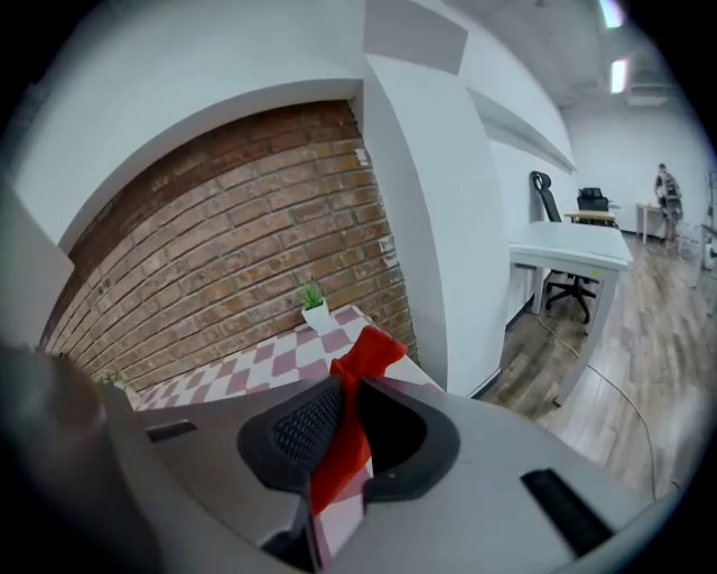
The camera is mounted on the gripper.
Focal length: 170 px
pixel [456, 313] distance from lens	49.2 centimeters
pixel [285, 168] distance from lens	41.6 centimeters
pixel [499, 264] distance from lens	51.4 centimeters
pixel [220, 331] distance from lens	46.0 centimeters
